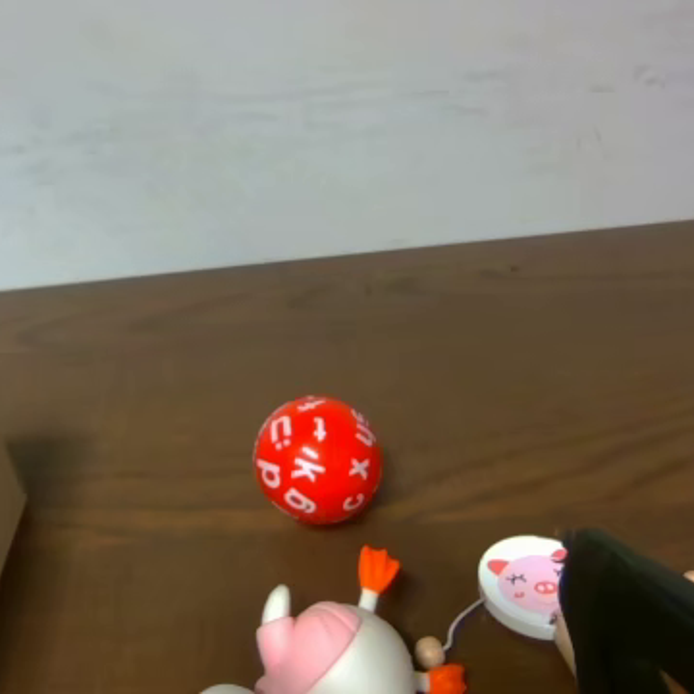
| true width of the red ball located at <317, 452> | 58 millimeters. |
